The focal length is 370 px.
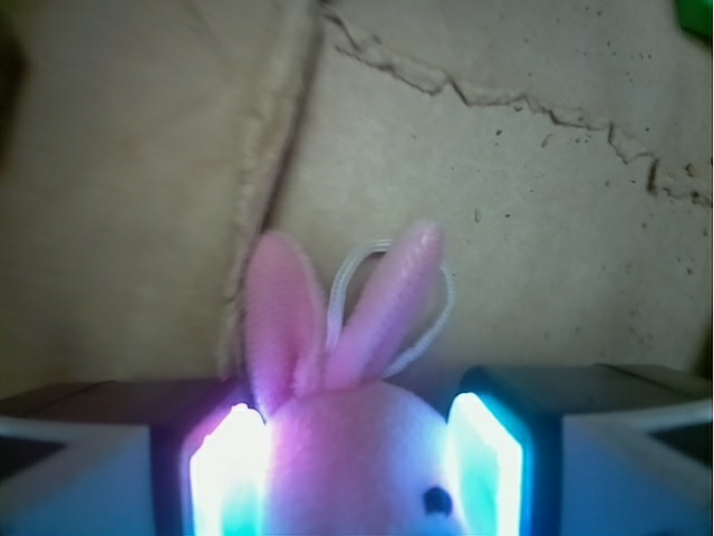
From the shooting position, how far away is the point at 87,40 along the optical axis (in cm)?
7.2

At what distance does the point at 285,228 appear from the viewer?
74 millimetres

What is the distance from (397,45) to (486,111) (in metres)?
0.023

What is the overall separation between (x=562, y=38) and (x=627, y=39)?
0.015 metres

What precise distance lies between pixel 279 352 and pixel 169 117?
0.052m

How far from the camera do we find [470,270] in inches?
2.98

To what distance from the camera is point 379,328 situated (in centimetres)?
7.0

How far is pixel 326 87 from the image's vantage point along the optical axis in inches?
2.88

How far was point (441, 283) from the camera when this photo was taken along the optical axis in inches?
2.98

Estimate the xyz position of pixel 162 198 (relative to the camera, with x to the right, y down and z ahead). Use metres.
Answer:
(-0.036, -0.015, 0.073)

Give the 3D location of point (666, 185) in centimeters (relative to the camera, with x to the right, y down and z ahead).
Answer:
(7.1, -1.9, 7.3)

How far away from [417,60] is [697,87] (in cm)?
6.4

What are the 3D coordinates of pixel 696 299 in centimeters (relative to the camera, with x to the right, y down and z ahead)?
(8.0, 0.6, 7.4)

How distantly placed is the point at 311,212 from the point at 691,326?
88 millimetres

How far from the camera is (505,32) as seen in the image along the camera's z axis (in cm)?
7.2

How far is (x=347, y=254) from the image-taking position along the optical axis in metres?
0.075

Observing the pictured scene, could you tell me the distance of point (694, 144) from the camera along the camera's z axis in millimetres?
72

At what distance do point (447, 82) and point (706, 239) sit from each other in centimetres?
6.7
